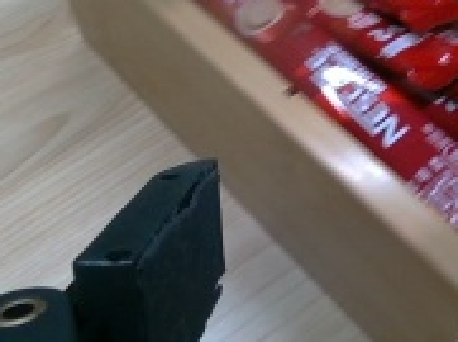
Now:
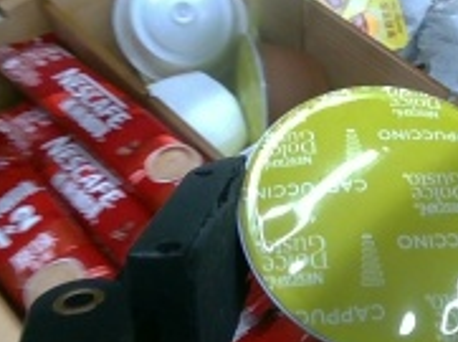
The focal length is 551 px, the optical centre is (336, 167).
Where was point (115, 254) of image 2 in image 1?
[298, 5]
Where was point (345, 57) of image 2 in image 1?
out of view
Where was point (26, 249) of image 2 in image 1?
out of view
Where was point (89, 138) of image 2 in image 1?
out of view
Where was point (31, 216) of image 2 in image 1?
out of view
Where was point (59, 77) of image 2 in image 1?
out of view
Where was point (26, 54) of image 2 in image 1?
out of view
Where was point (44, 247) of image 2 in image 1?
out of view
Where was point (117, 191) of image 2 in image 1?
out of view
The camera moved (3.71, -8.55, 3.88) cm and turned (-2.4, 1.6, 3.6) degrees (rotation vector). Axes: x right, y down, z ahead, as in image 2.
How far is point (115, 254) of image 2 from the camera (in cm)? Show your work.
In image 1: (298, 5)
Lens distortion: small
Corrected for the turn = (298, 5) rotated by (2.4, -1.6, -3.6) degrees = (271, -18)
Shift in y = -18 - 254 = -272 px
Pixels from centre = -18 - 167 = -185 px
Depth = (focal length * move down - pixels from centre * move ahead) / shift = (551 * (-8.55) - (-185) * 3.88) / (-272) = (-4711.05 - (-717.8)) / (-272) = -3993.25 / (-272) = 14.7 cm
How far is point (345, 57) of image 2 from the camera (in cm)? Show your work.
In image 1: out of view, so can't triangulate
Estimated depth: about 21.0 cm
